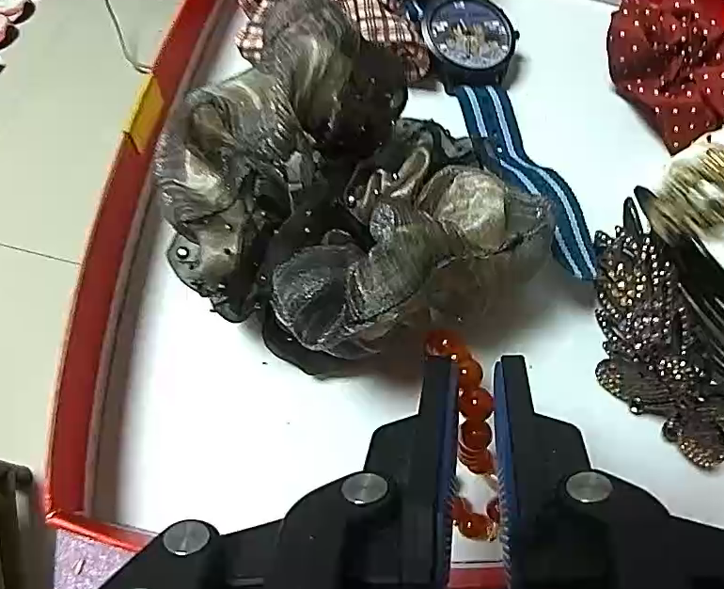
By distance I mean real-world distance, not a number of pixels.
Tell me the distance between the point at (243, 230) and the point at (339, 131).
38 millimeters
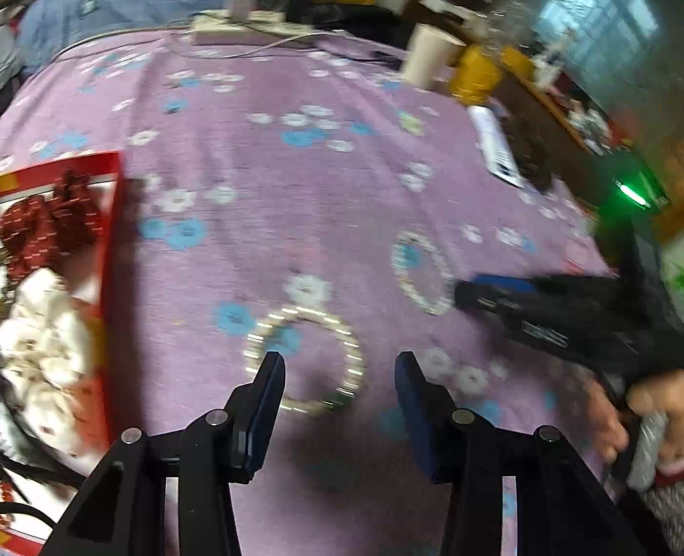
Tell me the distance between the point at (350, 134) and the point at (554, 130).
583 millimeters
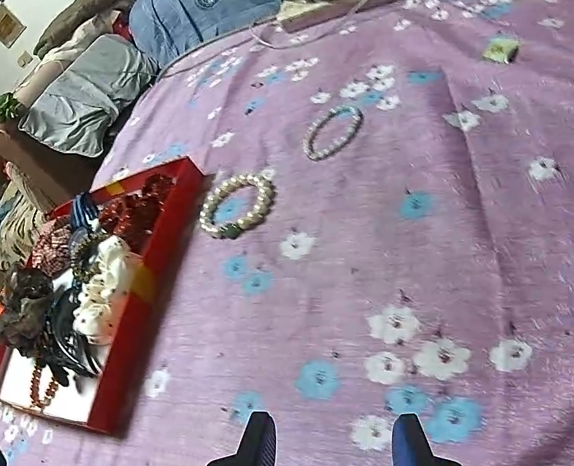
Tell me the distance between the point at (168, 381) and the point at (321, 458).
135 millimeters
